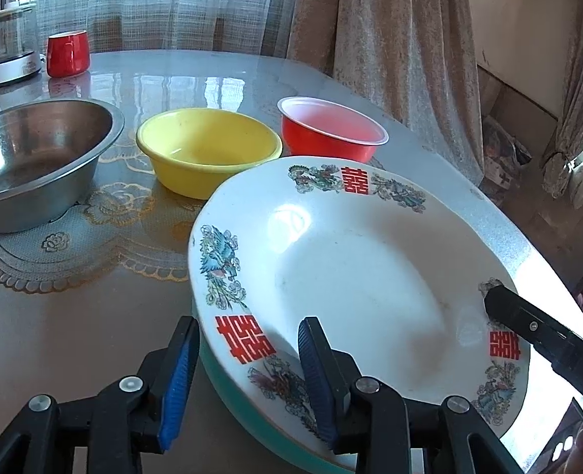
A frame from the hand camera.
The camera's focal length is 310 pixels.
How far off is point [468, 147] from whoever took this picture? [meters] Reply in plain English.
The camera is separated from point [468, 147] by 1.26m.
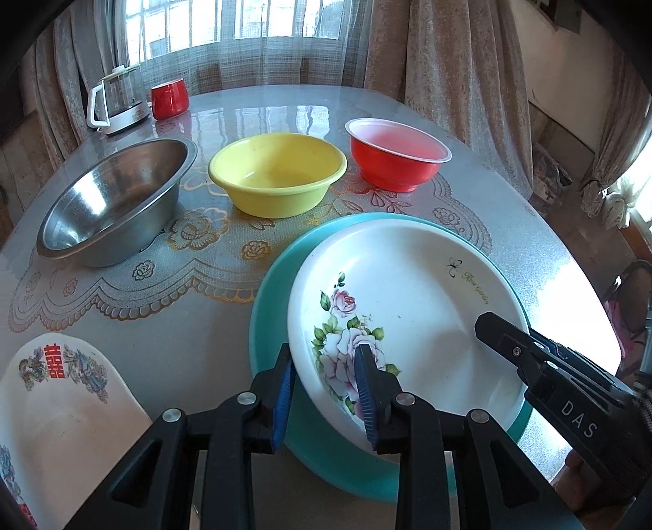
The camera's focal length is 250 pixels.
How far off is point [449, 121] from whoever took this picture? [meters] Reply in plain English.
The camera is separated from point [449, 121] by 0.71m.
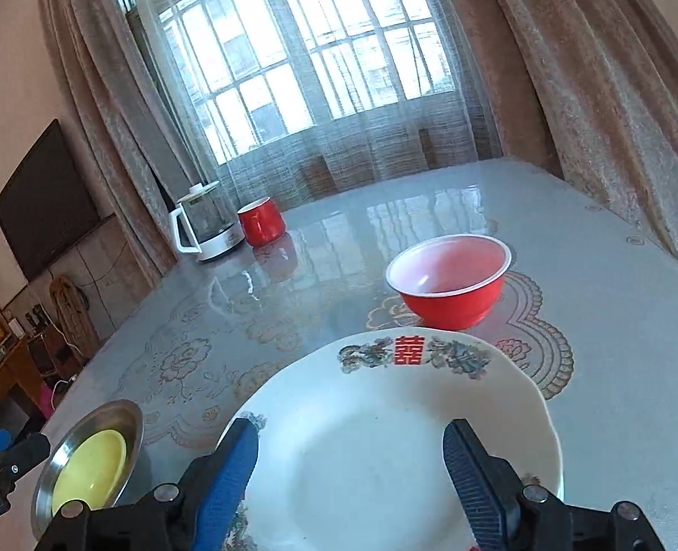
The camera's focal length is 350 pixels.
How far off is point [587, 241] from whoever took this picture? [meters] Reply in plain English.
The camera is separated from point [587, 241] by 0.35m.
